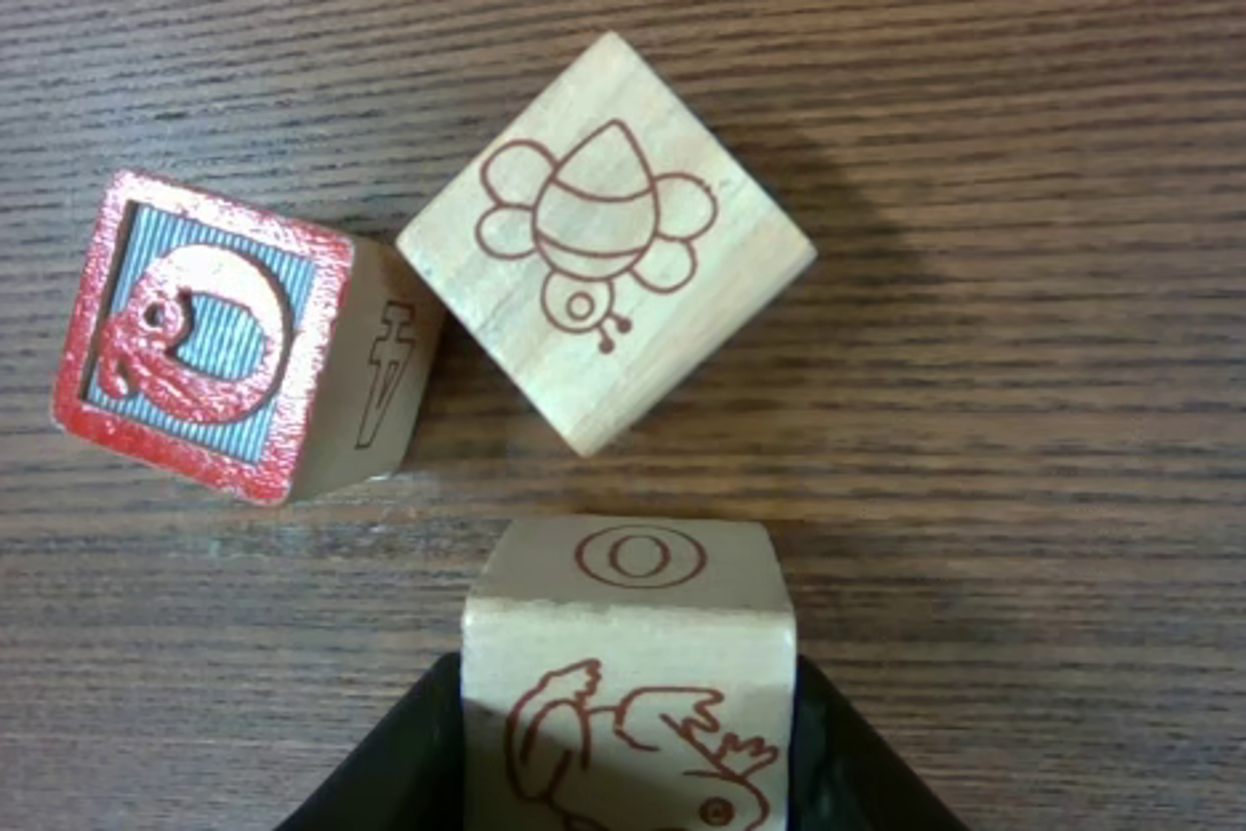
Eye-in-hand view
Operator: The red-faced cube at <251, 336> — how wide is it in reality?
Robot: That'd be about 2.9 centimeters.
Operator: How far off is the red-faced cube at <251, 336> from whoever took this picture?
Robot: Close to 9.0 centimeters.
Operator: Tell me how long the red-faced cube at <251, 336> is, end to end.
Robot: That's around 4.0 centimeters.
